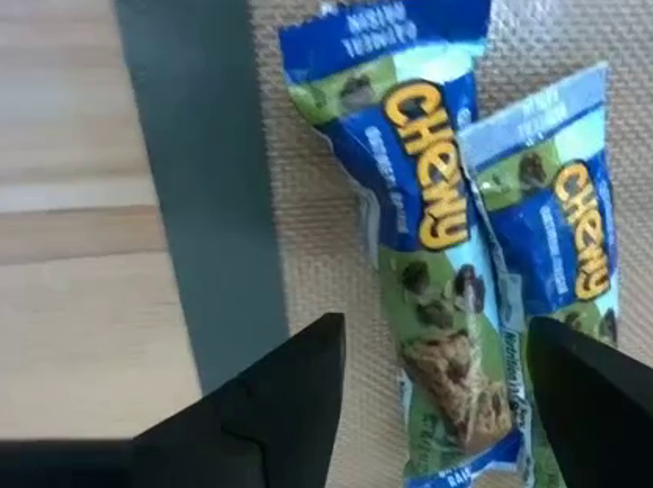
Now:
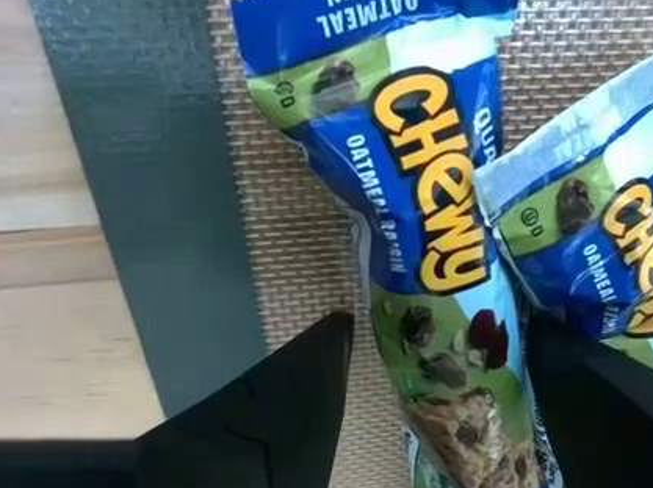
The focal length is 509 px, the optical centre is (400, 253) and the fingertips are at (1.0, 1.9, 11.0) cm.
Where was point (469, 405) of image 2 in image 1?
[455, 345]
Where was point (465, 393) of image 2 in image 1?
[453, 334]
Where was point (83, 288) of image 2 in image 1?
[139, 259]
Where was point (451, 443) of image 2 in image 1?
[441, 380]
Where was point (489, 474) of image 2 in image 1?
[471, 407]
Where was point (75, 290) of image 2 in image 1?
[132, 260]
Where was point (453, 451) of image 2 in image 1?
[443, 387]
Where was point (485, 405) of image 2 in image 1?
[468, 344]
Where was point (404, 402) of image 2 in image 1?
[402, 347]
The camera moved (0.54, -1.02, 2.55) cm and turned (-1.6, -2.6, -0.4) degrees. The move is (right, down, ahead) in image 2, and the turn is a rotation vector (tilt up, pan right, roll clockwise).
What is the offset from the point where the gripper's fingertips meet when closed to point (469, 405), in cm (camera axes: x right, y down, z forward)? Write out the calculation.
Match in image 1: (455, 345)
Lens distortion: small
With the camera's turn undone = (455, 345) rotated by (1.6, 2.6, 0.4) degrees = (478, 331)
Parallax in y = 331 - 405 = -74 px
Pixels from centre = 331 - 253 = 78 px
Depth = (focal length · move down - pixels from centre · move ahead) / parallax = (509 · (-1.02) - 78 · 2.55) / (-74) = (-519.18 - 198.9) / (-74) = -718.08 / (-74) = 9.7 cm
Right of the camera = (x - centre x) · depth / focal length = (469 - 400) · 9.7 / 509 = 1.3 cm
Down from the camera = (y - centre y) · depth / focal length = (405 - 253) · 9.7 / 509 = 2.9 cm
From the fingertips = (right, down, depth) - fingertips = (1.3, 2.9, 9.7) - (1.0, 1.9, 11.0) = (0.3, 1.0, -1.3) cm
Between the fingers? yes
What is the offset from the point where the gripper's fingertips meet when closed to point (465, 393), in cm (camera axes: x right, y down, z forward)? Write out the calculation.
Match in image 1: (453, 334)
Lens distortion: small
With the camera's turn undone = (453, 334) rotated by (1.6, 2.6, 0.4) degrees = (476, 320)
Parallax in y = 320 - 393 = -73 px
Pixels from centre = 320 - 253 = 67 px
Depth = (focal length · move down - pixels from centre · move ahead) / parallax = (509 · (-1.02) - 67 · 2.55) / (-73) = (-519.18 - 170.85) / (-73) = -690.03 / (-73) = 9.5 cm
Right of the camera = (x - centre x) · depth / focal length = (465 - 400) · 9.5 / 509 = 1.2 cm
Down from the camera = (y - centre y) · depth / focal length = (393 - 253) · 9.5 / 509 = 2.6 cm
From the fingertips = (right, down, depth) - fingertips = (1.2, 2.6, 9.5) - (1.0, 1.9, 11.0) = (0.2, 0.7, -1.5) cm
Between the fingers? yes
